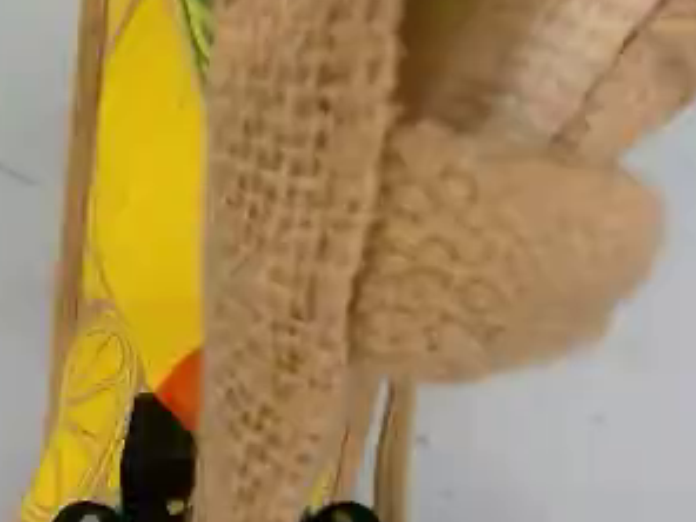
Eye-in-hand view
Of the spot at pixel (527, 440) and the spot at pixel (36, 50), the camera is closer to the spot at pixel (36, 50).
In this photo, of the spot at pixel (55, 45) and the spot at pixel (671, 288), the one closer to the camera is the spot at pixel (55, 45).
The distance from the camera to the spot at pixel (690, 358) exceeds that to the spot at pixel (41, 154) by 5.9 in.
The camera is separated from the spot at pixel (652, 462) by 25.1 in.
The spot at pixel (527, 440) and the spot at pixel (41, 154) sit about 21.7 in from each other.
